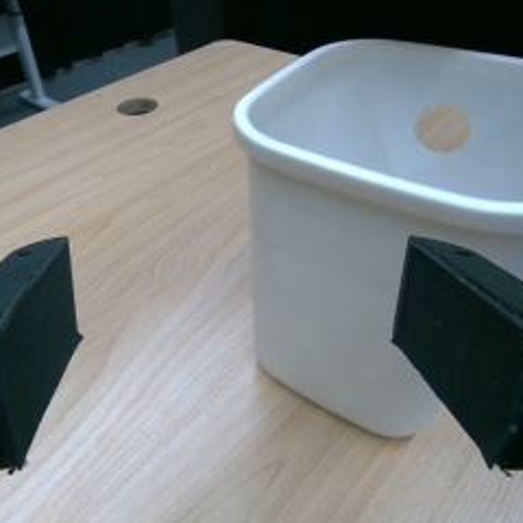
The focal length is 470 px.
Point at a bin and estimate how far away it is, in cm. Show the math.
Location: (408, 138)
Edges: (259, 359), (493, 54)
Apparent span = sqrt((493 - 259)^2 + (359 - 54)^2) = 384 px
True span ≈ 18.7 cm
Distance from the camera = focal length * true span / apparent span = 470 * 18.7 / 384 = 22.9 cm
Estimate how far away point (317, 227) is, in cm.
18.1
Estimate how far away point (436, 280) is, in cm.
9.0
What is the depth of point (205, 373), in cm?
28.1
